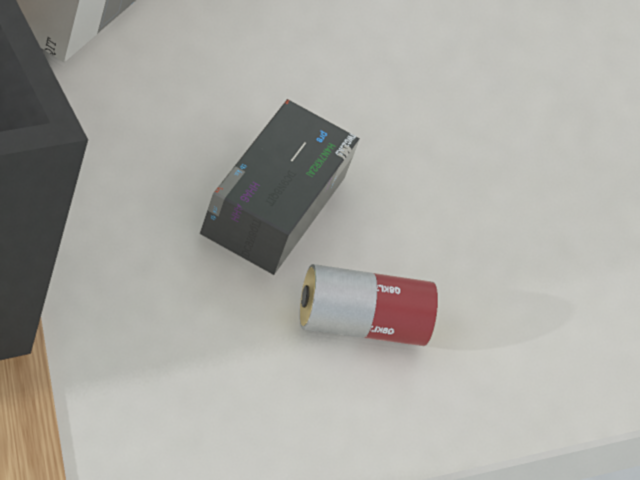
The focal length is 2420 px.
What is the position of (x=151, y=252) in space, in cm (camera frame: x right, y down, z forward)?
(-6.7, 0.5, 96.1)

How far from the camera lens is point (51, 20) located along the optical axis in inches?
39.44

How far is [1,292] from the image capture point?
87.0 cm

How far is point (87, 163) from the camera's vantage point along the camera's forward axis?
0.98m

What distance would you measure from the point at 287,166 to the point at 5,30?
166 millimetres

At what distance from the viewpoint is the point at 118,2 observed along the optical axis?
1029mm

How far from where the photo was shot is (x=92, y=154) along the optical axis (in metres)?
0.99

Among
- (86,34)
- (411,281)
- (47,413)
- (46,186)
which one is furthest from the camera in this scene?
(86,34)

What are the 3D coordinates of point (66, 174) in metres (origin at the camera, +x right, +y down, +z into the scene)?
(-0.087, -0.023, 0.832)

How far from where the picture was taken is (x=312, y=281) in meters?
0.94

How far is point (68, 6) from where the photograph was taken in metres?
0.99

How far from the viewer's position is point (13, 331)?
0.89 meters

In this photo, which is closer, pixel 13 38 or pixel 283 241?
pixel 13 38

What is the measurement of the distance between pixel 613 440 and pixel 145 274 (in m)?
0.20

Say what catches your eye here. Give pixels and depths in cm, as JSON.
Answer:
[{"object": "box", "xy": [279, 186], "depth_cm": 96.5}]

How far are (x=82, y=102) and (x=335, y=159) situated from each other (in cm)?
11.0

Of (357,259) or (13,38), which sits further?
(357,259)

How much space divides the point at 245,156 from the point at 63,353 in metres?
0.12
